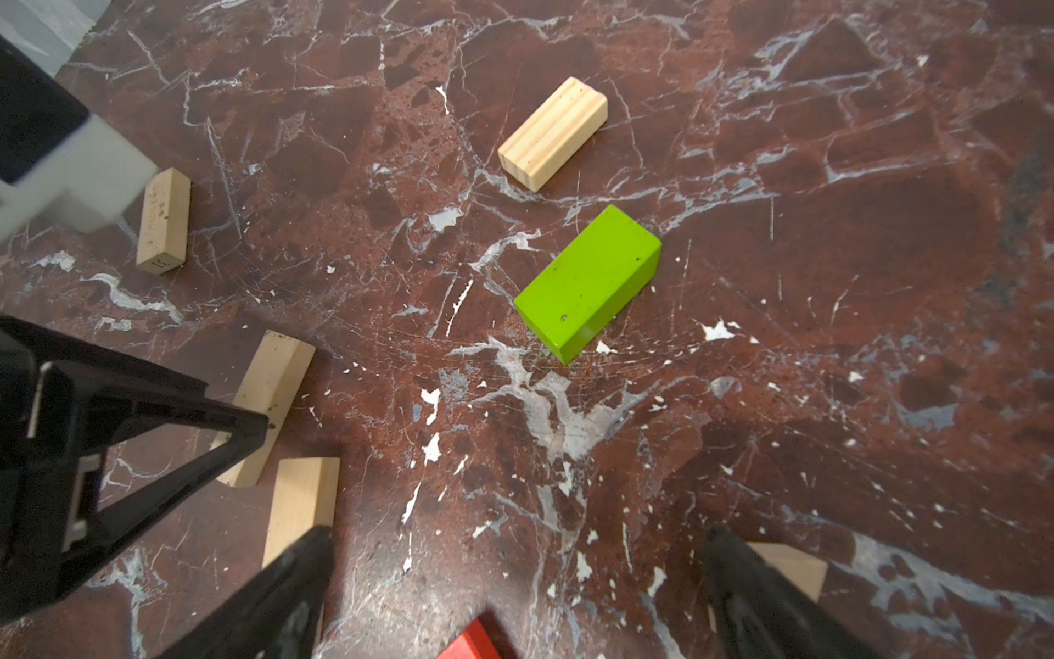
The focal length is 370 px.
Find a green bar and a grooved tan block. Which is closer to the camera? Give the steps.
Green bar: at (605, 266), depth ≈ 15.8 cm
Grooved tan block: at (568, 117), depth ≈ 20.6 cm
Comparison: 15.8 < 20.6
Answer: green bar
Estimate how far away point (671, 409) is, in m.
0.162
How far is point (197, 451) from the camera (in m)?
0.216
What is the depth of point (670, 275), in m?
0.180
